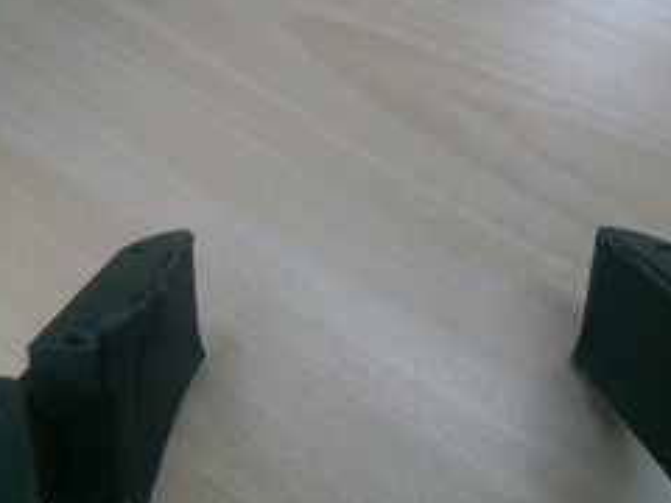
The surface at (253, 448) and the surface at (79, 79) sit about 0.098 m from each other.
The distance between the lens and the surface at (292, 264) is 0.120 m.
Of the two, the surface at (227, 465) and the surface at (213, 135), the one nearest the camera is the surface at (227, 465).
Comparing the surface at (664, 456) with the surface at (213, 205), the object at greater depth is the surface at (213, 205).
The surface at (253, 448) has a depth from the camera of 0.105 m.
